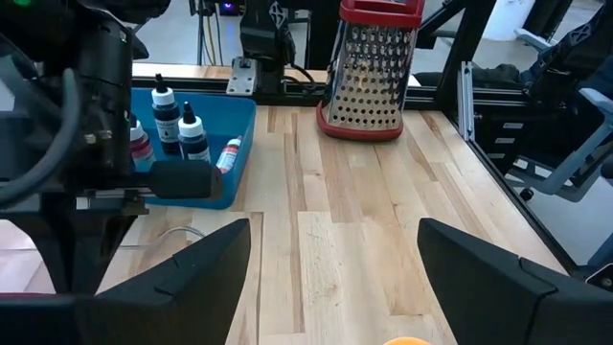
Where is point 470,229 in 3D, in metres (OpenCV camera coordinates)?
(0.212, 0.071, 0.405)

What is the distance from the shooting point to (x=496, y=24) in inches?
133.48

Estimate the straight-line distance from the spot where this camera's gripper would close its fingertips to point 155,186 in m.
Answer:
0.142

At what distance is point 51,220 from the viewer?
19.1 cm

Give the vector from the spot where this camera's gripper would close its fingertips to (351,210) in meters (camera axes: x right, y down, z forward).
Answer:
(0.047, 0.028, 0.305)

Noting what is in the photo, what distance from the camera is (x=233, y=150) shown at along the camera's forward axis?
0.433 metres

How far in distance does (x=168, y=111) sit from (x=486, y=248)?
436 millimetres

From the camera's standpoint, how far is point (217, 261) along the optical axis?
0.076 meters

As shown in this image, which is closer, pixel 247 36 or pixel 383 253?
pixel 383 253

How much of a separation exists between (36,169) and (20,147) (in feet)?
0.048

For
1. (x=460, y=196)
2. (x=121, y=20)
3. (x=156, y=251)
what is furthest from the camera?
(x=460, y=196)

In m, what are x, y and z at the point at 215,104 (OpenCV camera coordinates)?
(-0.149, -0.112, 0.491)

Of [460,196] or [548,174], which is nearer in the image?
[460,196]

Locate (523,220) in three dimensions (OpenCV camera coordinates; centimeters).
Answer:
(29.5, 6.3, 42.3)

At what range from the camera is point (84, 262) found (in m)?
0.202

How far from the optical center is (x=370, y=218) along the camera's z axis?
0.407 meters

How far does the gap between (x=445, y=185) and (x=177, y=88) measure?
0.531 m

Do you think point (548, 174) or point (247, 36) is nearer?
point (247, 36)

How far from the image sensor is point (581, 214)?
5.003 ft

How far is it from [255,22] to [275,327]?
0.452m

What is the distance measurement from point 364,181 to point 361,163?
42mm

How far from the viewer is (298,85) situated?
0.636 m

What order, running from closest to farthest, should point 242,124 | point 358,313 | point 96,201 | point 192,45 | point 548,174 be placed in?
point 96,201 → point 358,313 → point 242,124 → point 548,174 → point 192,45

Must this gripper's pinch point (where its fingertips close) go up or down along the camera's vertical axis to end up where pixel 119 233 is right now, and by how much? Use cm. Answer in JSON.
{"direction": "down", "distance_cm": 2.4}

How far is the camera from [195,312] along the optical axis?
0.066 metres

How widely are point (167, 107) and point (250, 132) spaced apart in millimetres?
118

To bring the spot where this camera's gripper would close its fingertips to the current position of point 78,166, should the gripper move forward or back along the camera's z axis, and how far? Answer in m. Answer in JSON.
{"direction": "forward", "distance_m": 0.083}
